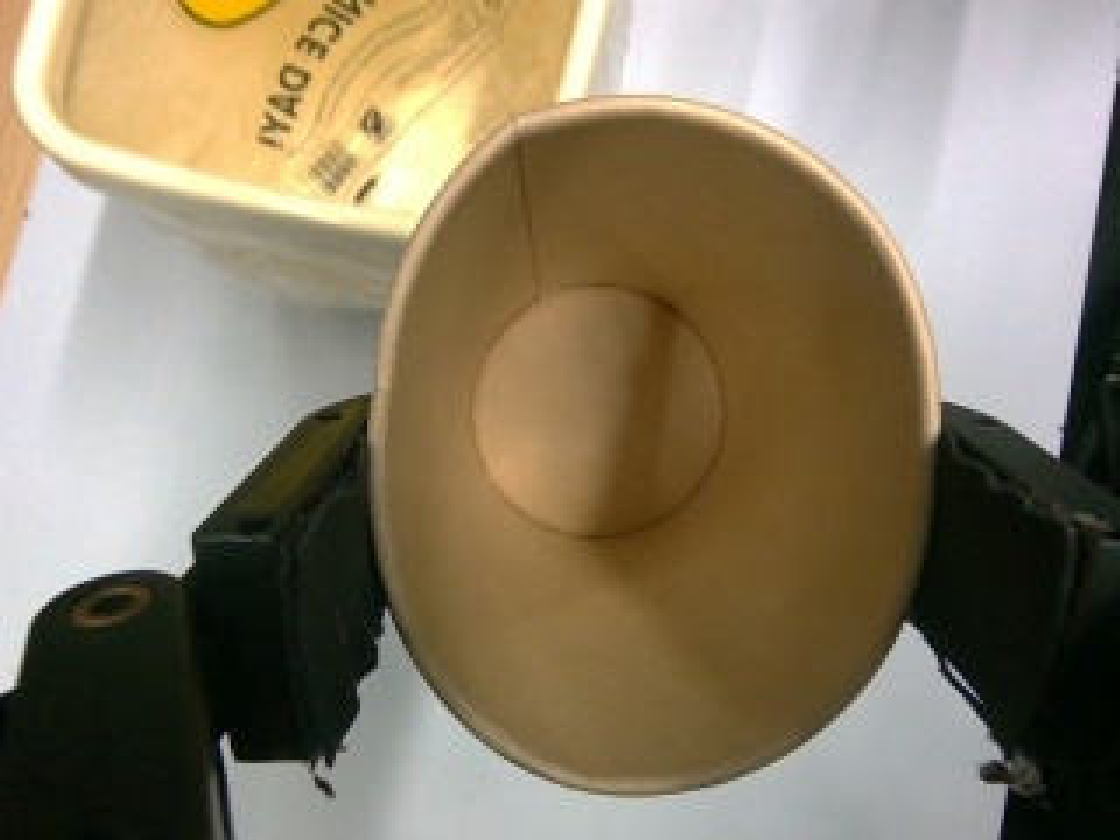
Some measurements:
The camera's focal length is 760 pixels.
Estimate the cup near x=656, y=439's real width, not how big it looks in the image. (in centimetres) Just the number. 6.0
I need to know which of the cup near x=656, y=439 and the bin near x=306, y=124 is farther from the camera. bin
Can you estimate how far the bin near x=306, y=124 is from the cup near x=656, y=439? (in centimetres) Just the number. 23.7
